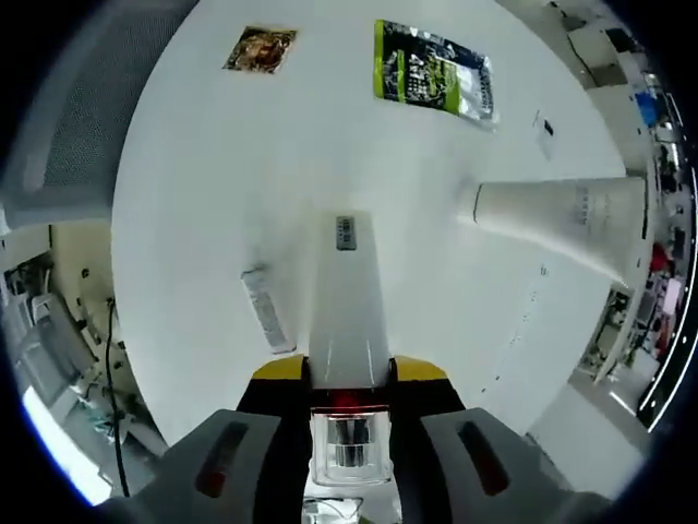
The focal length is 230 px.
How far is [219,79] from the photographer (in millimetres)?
151

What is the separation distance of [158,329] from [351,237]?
10.53 inches

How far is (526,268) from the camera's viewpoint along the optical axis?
0.256m

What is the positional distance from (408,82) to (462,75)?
7.8 centimetres

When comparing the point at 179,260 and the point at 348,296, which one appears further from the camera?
the point at 179,260

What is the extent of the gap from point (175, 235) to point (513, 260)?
397 mm

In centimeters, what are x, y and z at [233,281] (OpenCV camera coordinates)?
(-11.4, 2.3, 20.4)

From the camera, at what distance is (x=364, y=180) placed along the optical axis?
0.655ft

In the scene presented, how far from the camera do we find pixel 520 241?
24.4 centimetres

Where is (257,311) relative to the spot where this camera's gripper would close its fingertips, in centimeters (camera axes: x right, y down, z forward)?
(-9.1, -0.8, 5.7)

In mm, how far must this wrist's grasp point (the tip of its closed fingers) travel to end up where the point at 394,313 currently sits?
115

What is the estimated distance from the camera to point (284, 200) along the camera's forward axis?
194mm

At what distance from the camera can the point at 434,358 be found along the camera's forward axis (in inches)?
10.38

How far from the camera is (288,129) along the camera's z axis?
0.585 feet

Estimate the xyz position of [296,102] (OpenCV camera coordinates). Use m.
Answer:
(-0.050, -0.142, 0.172)

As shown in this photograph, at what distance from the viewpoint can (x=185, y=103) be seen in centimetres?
15.0

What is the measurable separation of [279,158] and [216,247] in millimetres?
102

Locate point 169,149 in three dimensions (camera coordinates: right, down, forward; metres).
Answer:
(-0.184, -0.110, 0.160)

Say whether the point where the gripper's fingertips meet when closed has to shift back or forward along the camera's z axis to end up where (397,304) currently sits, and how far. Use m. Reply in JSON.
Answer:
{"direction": "forward", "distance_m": 0.107}

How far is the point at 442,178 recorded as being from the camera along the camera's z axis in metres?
0.209

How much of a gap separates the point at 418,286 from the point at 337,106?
0.196m

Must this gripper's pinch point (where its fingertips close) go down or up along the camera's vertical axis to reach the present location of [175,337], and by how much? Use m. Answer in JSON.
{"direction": "down", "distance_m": 0.043}

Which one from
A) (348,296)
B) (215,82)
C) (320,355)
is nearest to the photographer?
(320,355)

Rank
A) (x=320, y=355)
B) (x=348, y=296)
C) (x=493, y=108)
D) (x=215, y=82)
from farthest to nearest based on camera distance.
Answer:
(x=493, y=108)
(x=215, y=82)
(x=348, y=296)
(x=320, y=355)

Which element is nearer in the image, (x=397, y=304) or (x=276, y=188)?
(x=276, y=188)

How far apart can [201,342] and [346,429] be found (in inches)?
8.80
